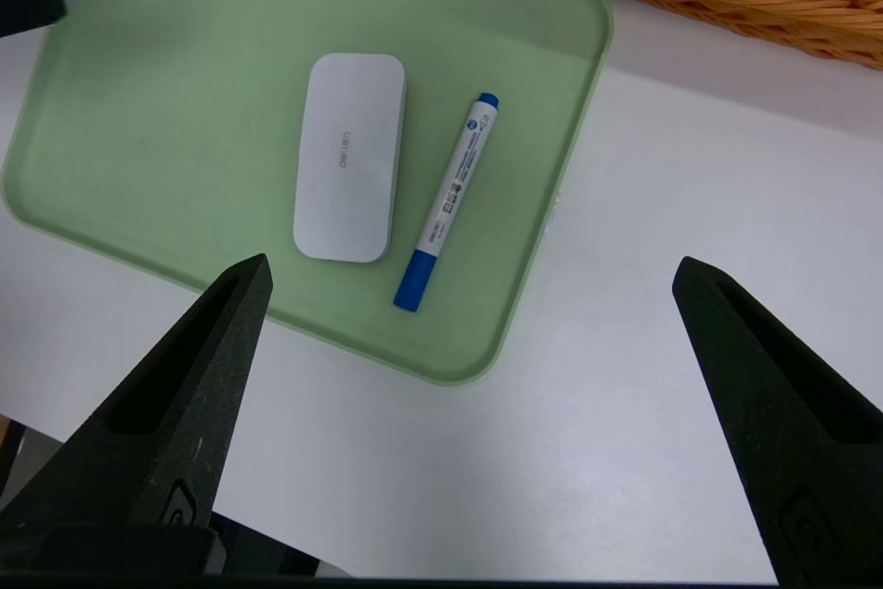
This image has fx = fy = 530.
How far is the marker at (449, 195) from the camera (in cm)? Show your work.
Physical size ≈ 14.5 cm
Endpoints: (404, 308), (491, 94)
Size in the image = √((491 − 404)² + (308 − 94)²) = 231 px
Distance = focal length × physical size ÷ size in the image = 530 × 14.5 ÷ 231 = 33.3 cm
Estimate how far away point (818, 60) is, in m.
0.318
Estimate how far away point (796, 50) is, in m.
0.320
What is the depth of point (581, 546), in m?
0.331
